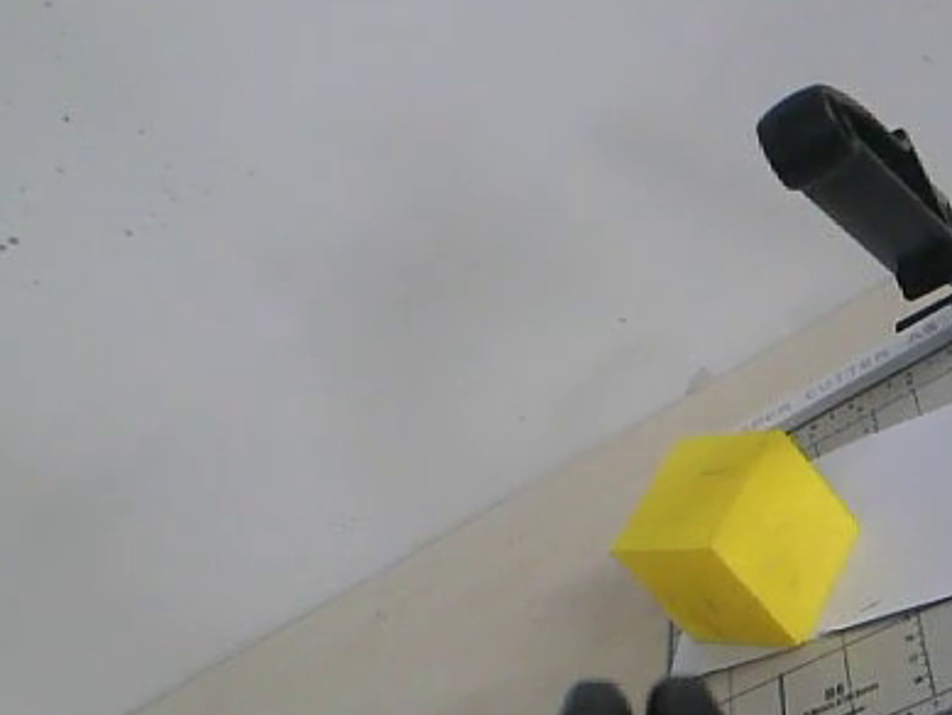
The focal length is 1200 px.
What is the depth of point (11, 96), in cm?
66.2
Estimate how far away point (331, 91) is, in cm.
65.0
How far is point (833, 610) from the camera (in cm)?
46.2
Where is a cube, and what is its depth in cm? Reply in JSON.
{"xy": [740, 532], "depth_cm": 44.2}
